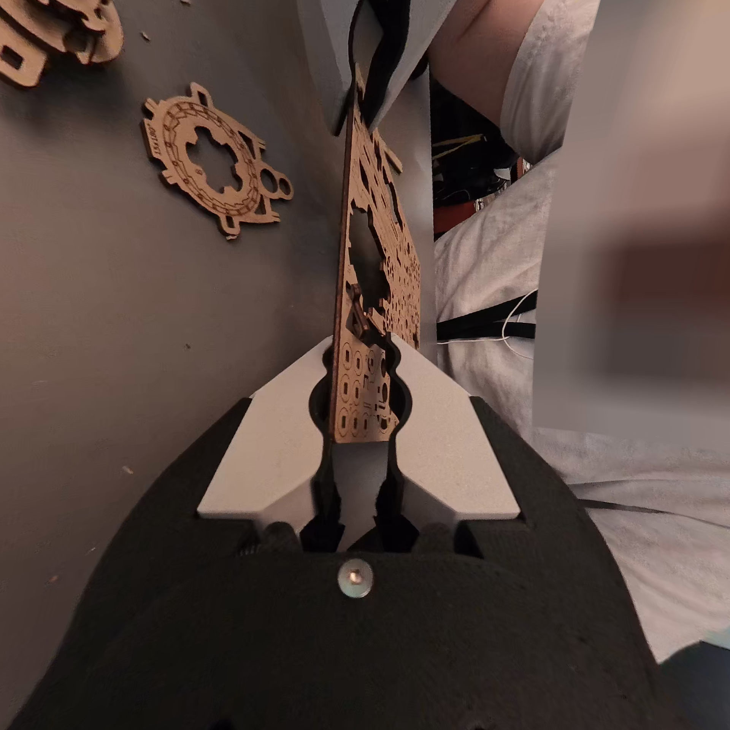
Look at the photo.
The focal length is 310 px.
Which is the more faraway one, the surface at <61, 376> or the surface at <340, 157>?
the surface at <340, 157>
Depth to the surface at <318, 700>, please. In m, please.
0.039 metres
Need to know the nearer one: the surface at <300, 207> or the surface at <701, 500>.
the surface at <300, 207>
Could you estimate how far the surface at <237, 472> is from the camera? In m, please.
0.072 metres
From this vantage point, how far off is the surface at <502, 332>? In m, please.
0.294 metres
